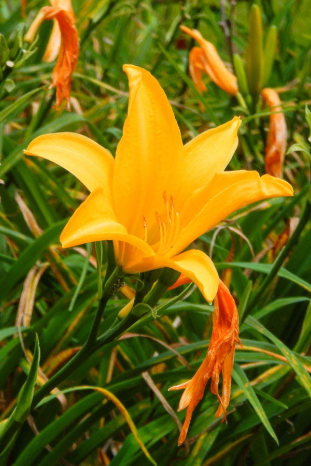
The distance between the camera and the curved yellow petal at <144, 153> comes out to 33.8 centimetres.
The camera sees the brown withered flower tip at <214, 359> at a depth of 32.3 centimetres.
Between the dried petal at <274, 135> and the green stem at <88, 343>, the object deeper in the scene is the dried petal.
